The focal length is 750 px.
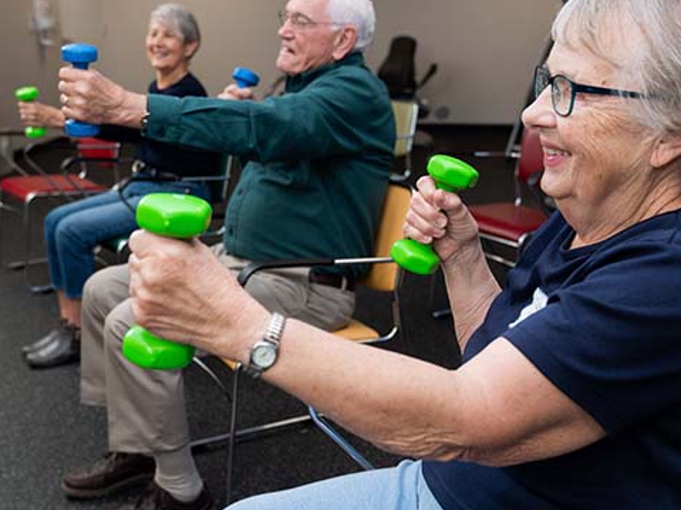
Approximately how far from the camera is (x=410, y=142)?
392 cm

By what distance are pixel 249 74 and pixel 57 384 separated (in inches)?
49.2

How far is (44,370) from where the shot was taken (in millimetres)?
2680

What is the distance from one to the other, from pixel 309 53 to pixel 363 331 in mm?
761

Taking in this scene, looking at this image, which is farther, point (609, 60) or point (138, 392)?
point (138, 392)

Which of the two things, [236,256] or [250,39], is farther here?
[250,39]

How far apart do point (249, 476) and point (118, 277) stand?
2.18 ft

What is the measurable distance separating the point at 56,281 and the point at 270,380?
228 cm

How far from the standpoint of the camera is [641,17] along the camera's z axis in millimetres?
823

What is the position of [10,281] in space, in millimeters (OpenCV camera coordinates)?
(-1572, 128, 3558)

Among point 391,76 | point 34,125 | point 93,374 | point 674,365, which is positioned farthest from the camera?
point 391,76

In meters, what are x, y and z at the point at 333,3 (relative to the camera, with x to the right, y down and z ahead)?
(-0.02, -0.66, 1.95)

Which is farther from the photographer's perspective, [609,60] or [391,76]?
[391,76]

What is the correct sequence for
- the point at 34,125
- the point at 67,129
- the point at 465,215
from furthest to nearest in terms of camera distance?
the point at 34,125, the point at 67,129, the point at 465,215

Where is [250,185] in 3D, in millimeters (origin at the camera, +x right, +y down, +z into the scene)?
(-240, -187, 1991)

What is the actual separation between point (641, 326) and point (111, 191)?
2.64 meters

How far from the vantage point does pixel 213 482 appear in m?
2.06

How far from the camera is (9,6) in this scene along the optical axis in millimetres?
6479

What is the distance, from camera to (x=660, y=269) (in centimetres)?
75

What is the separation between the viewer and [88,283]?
2.12m

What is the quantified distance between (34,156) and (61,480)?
509 cm

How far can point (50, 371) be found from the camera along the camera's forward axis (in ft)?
8.76

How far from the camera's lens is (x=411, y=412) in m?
0.77
